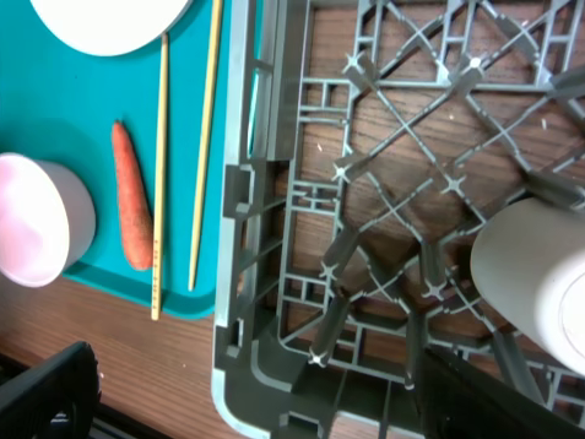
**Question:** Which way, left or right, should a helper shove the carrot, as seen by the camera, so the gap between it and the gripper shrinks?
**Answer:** Right.

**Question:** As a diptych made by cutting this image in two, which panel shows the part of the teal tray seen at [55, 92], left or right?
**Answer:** Left.

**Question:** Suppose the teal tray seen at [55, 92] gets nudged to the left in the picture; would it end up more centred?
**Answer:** No.

